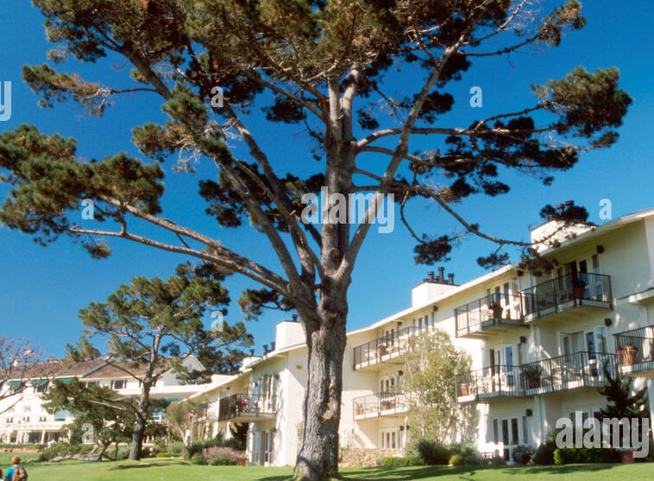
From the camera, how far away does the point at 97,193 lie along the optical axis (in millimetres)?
15122

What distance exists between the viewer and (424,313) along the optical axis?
3379cm

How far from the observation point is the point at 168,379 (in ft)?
243

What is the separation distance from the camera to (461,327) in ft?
96.8

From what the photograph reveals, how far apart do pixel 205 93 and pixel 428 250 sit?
7988mm

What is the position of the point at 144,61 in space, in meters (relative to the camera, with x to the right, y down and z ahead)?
(-4.76, -4.67, 16.78)

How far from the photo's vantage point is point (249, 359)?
4912 centimetres

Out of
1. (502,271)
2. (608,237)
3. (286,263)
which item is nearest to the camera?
(286,263)

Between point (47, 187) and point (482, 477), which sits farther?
point (482, 477)

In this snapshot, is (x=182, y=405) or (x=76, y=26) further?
(x=182, y=405)

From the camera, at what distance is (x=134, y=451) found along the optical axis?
4031 centimetres

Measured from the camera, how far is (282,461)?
1476 inches

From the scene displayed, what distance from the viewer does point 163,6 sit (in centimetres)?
1620

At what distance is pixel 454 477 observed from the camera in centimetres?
1797

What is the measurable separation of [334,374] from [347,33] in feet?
27.9

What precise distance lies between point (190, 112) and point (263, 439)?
31.7 meters

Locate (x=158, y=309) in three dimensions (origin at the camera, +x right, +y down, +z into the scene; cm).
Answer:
(-996, 410, 3767)

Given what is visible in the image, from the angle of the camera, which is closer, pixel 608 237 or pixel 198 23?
pixel 198 23

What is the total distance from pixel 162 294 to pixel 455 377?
1504cm

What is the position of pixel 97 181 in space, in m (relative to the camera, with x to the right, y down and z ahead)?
(-5.30, -1.36, 14.86)

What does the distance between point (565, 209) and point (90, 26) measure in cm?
1361

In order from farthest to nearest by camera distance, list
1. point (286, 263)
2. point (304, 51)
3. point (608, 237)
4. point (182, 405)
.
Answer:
point (182, 405) > point (608, 237) > point (286, 263) > point (304, 51)

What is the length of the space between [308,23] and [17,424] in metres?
82.2
